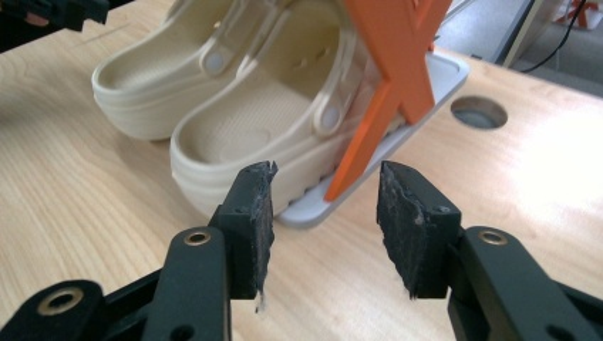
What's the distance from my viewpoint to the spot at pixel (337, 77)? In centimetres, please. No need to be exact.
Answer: 19 centimetres
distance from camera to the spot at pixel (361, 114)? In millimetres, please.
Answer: 220 millimetres
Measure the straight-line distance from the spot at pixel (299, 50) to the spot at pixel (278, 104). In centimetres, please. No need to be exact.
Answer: 5 centimetres
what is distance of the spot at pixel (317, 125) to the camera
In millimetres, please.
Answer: 193 millimetres
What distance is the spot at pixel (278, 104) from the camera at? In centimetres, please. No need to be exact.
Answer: 25 centimetres
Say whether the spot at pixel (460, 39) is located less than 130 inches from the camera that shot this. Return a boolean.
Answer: true
